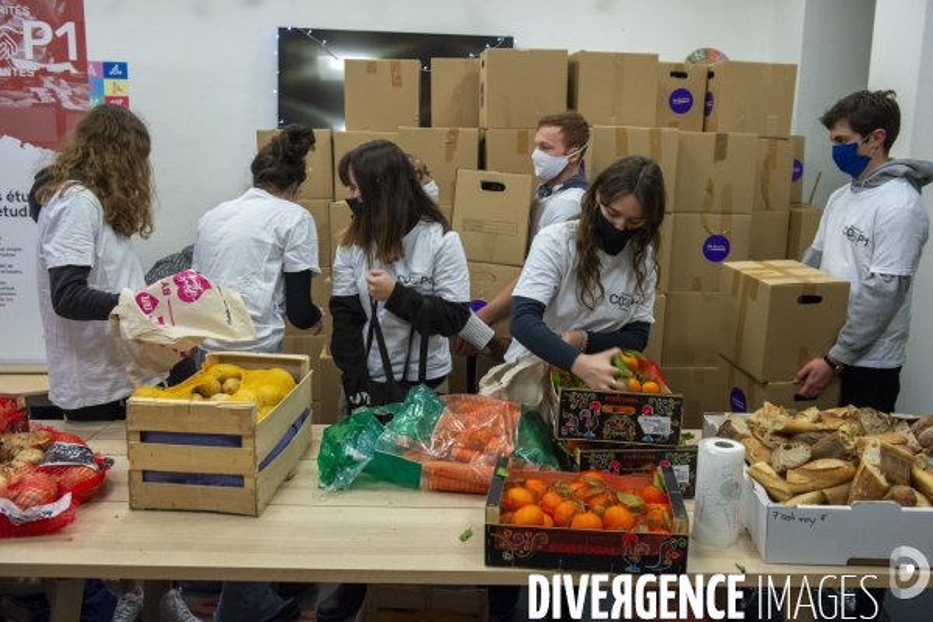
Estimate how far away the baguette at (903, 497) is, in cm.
146.3
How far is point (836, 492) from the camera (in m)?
1.480
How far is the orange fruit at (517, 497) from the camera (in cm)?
146.6
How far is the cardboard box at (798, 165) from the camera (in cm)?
391.8
